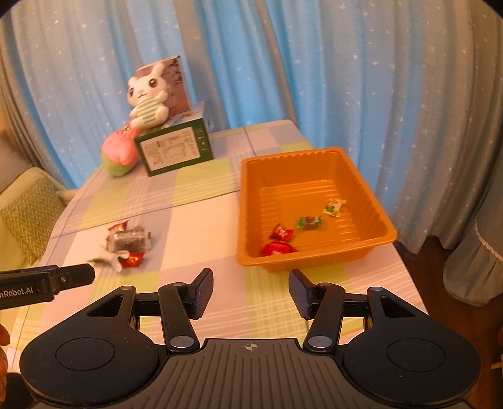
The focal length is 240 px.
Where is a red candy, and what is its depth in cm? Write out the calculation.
Position in the image: (280, 233)
Opposite edges: (273, 229), (290, 238)
Apparent span = √((290 - 273)² + (238 - 229)²) = 19 px
True span ≈ 3.2 cm
Depth = focal length · true span / apparent span = 240 · 3.2 / 19 = 40.4 cm
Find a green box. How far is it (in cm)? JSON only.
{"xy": [177, 144], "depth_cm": 60.6}
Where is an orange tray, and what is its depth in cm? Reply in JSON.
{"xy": [283, 188], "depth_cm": 49.7}
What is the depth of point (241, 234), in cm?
32.9
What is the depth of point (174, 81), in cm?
60.5
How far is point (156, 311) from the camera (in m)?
0.083
